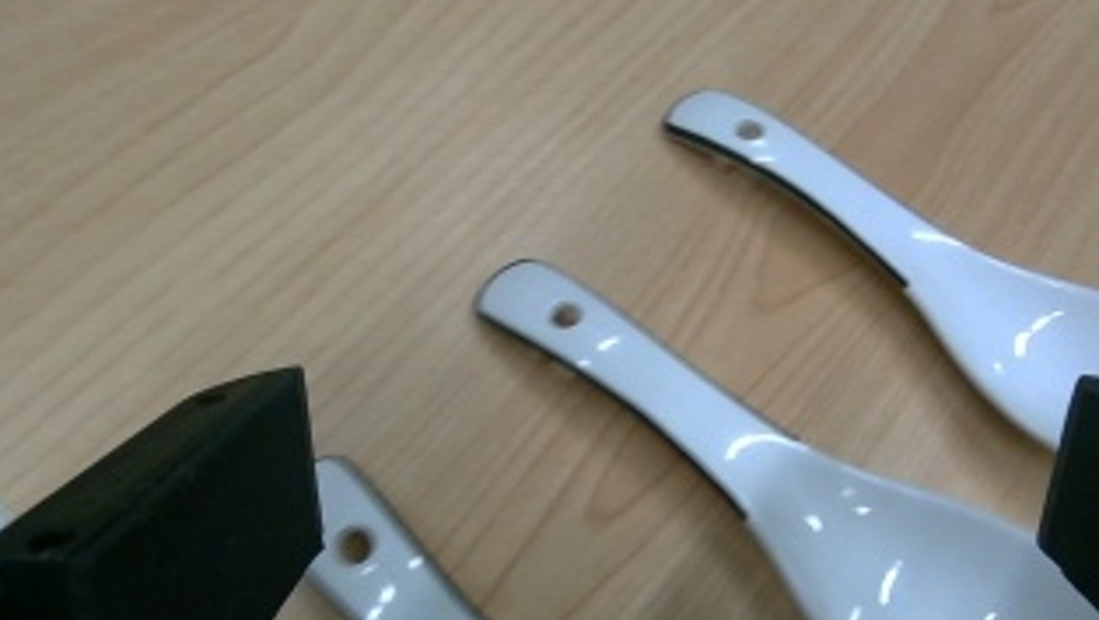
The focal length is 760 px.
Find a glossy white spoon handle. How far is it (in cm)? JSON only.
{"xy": [533, 302], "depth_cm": 15.0}
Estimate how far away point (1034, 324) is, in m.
0.160
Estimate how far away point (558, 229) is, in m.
0.167
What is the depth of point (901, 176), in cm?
18.5
